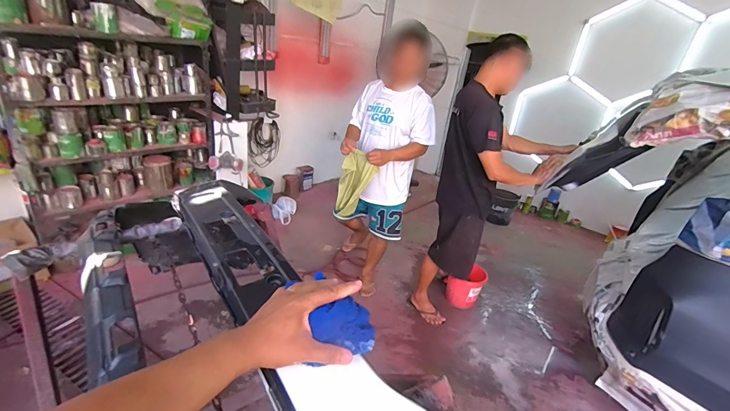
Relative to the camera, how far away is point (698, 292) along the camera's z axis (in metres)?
1.206

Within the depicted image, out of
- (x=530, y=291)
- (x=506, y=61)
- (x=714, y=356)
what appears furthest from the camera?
(x=530, y=291)

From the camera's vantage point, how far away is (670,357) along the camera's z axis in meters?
1.254

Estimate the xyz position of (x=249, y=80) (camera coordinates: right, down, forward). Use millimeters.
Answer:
(-823, -885, 2477)

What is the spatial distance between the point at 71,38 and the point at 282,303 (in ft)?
7.557

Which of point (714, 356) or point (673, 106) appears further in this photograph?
point (673, 106)

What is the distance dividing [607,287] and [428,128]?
117.7cm

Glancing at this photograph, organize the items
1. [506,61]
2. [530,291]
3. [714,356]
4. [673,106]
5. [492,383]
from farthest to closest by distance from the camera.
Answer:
[530,291] > [492,383] > [506,61] > [673,106] > [714,356]

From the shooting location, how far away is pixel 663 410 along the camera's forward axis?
51.06 inches

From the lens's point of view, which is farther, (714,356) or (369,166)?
(369,166)

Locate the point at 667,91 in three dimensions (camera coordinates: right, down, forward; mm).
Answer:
(1197, -450, 1403)

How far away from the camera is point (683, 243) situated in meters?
1.332

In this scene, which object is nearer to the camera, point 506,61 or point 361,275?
point 506,61

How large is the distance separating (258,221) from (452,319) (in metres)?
1.632

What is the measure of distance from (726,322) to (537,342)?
1.087 meters

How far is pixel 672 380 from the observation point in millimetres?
1254

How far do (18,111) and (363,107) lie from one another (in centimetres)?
183.2

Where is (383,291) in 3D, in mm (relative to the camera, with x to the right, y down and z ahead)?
(119, 569, 2301)

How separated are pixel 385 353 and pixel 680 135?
1610 mm

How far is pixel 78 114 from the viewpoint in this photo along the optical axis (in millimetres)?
1990

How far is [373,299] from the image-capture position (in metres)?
2.230

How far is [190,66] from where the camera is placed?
2.340 m

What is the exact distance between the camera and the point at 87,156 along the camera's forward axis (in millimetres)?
2044
